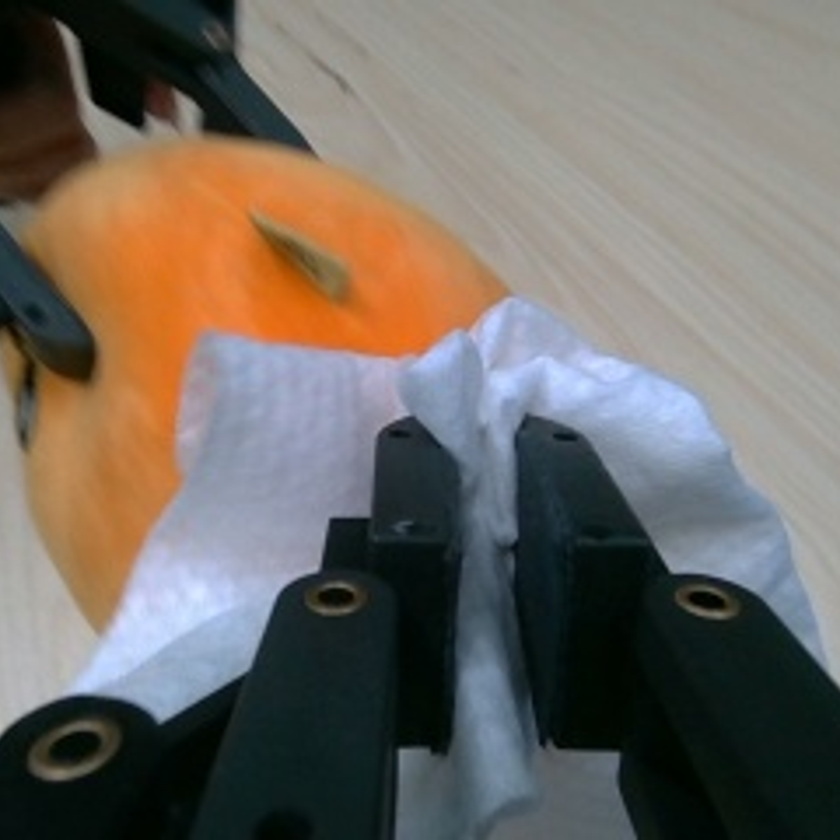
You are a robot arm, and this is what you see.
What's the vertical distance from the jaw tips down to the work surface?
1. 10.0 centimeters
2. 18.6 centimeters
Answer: 1.
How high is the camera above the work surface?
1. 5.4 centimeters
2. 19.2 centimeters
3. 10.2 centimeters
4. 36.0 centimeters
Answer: 2.
